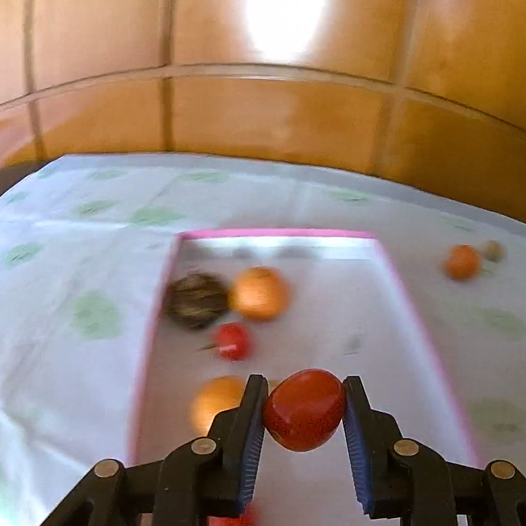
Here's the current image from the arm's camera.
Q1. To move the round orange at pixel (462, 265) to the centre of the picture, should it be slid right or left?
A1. left

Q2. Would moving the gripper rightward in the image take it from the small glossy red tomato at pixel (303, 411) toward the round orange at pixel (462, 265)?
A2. yes

